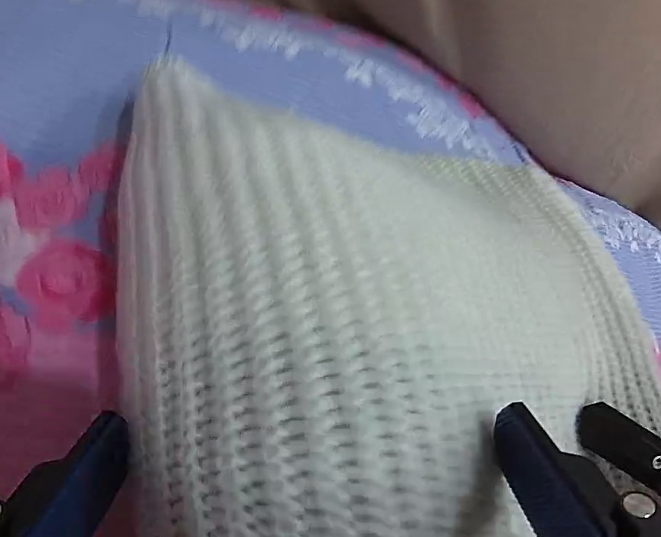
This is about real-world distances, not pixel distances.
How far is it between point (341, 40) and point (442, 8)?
0.435 ft

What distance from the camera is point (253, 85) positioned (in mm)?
247

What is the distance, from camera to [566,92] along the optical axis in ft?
1.49

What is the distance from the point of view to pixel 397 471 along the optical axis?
0.10 metres

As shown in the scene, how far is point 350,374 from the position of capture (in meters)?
0.11

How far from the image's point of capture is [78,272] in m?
0.14

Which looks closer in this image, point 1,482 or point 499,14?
point 1,482

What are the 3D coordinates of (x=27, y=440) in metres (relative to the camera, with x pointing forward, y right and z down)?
(0.103, -0.082, 0.047)

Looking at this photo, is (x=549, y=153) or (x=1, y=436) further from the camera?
(x=549, y=153)

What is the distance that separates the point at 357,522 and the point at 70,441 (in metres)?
0.08

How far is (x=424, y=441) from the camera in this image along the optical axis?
10.3 centimetres

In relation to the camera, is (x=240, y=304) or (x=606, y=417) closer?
(x=240, y=304)

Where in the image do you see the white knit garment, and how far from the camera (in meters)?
[334,359], 0.107 meters

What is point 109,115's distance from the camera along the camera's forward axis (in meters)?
0.19

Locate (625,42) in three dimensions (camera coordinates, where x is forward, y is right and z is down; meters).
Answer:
(0.386, 0.317, -0.242)

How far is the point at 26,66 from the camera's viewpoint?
16.7 centimetres

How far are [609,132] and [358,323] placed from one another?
0.54 metres

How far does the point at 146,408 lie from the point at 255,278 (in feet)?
0.14
